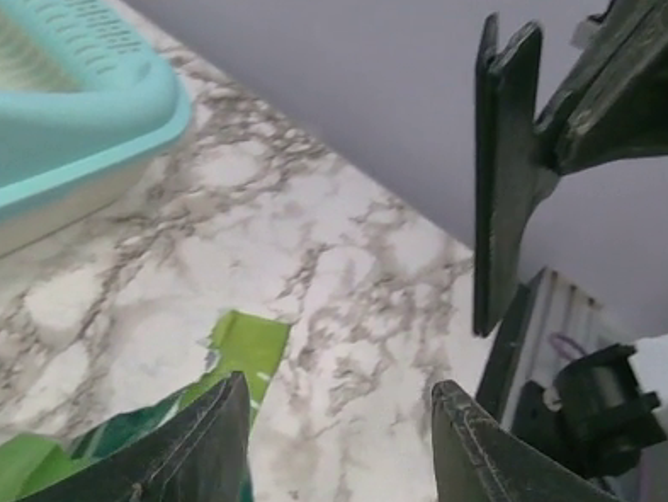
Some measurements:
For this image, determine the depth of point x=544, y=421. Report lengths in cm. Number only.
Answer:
60.4
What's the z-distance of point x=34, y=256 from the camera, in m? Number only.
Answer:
0.521
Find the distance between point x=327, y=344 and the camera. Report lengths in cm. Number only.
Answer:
59.2
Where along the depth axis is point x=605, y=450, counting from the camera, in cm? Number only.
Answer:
50.1
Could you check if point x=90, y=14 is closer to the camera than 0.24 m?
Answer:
no
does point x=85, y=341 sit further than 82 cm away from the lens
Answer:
no
